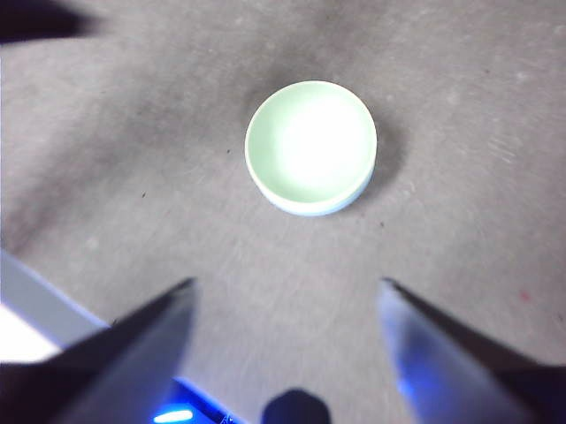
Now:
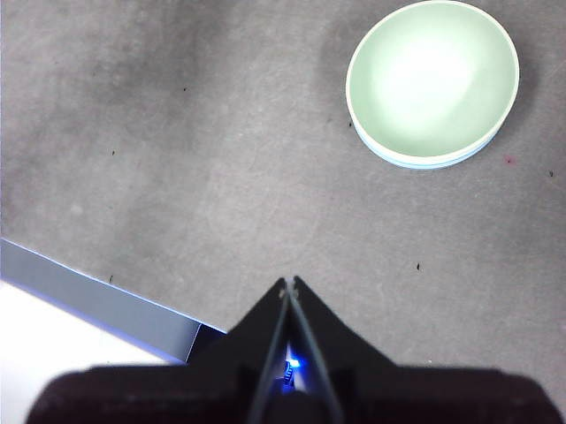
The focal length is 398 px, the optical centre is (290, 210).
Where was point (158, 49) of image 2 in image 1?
[210, 106]
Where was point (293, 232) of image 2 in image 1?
[310, 317]
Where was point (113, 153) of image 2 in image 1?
[143, 195]
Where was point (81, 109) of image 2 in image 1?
[119, 144]
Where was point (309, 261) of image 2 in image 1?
[321, 349]
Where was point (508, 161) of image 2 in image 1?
[525, 295]
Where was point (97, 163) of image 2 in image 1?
[125, 202]
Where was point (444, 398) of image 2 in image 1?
on the gripper
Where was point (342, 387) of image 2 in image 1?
on the gripper
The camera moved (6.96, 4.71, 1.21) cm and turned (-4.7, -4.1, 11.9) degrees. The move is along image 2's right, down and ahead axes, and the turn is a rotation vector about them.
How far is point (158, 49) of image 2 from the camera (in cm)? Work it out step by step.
In image 1: (210, 106)
Lens distortion: small
With the camera's turn undone = (210, 106) rotated by (4.7, 4.1, -11.9) degrees = (214, 88)
Parallax in x = 214 − 158 = 56 px
Pixels from centre = 214 − 290 = -76 px
Depth = (focal length × move right − pixels from centre × move ahead) / parallax = (398 × 6.96 − (-76) × 1.21) / 56 = (2770.08 − (-91.96)) / 56 = 2862.04 / 56 = 51.1 cm
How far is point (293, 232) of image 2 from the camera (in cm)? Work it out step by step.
In image 1: (310, 317)
Lens distortion: small
With the camera's turn undone = (310, 317) rotated by (4.7, 4.1, -11.9) degrees = (356, 274)
Parallax in x = 356 − 293 = 63 px
Pixels from centre = 356 − 290 = 66 px
Depth = (focal length × move right − pixels from centre × move ahead) / parallax = (398 × 6.96 − 66 × 1.21) / 63 = (2770.08 − 79.86) / 63 = 2690.22 / 63 = 42.7 cm
